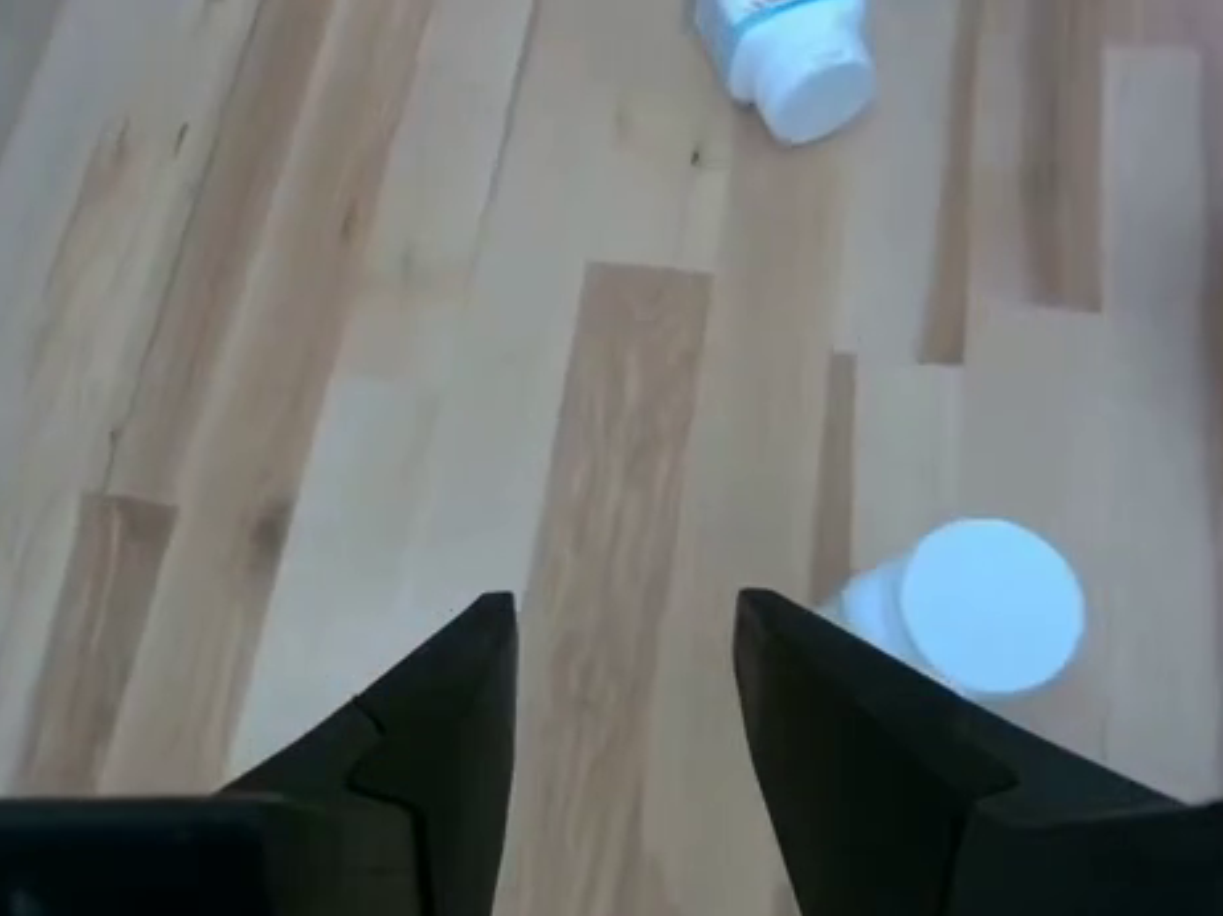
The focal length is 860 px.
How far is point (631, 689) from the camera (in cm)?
27.4
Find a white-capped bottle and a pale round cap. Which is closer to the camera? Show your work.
White-capped bottle: pixel (787, 46), depth ≈ 29.3 cm
Pale round cap: pixel (988, 596), depth ≈ 19.0 cm
Depths: 19.0 < 29.3
Closer to the camera: pale round cap
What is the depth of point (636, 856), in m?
0.26
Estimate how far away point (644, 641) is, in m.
0.28
